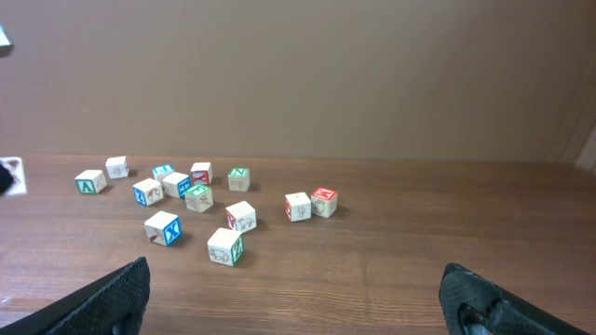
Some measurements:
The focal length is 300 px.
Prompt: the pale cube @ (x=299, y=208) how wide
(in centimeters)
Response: 3.4

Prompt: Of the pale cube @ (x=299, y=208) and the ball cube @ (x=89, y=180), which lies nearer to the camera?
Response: pale cube

